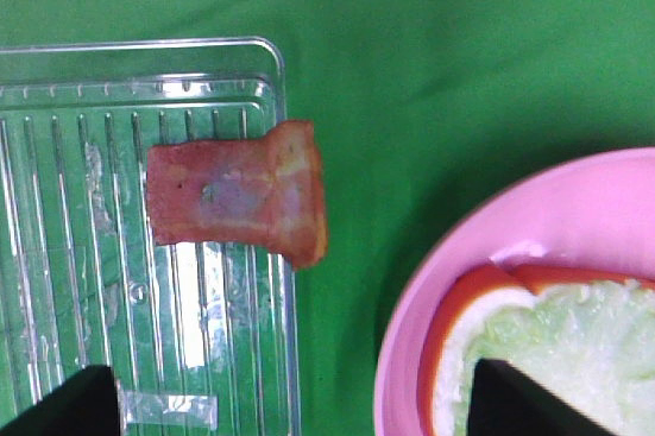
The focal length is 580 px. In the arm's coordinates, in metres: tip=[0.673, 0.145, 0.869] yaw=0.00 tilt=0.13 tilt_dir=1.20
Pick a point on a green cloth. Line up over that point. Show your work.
Green cloth: pixel (441, 96)
Spot straight below the gripper: (272, 246)
Error right in the picture ≈ 0.070 m
Error up in the picture ≈ 0.065 m
Picture right, in the arm's axes = (cos(yaw), sin(yaw)) = (cos(0.00), sin(0.00)) = (1.000, 0.000)
Picture up, in the arm's axes = (-sin(yaw), cos(yaw)) = (0.000, 1.000)
Move = error right × picture right + error up × picture up = 0.070 × (1.000, 0.000) + 0.065 × (0.000, 1.000) = (0.070, 0.065) m
New position = tip + move = (0.673, 0.145) + (0.070, 0.065) = (0.743, 0.210) m
Distance to move = √(0.070² + 0.065²) = 0.096 m
Lined up to begin with (within 0.02 m)? 0.096 ≥ 0.02, so no
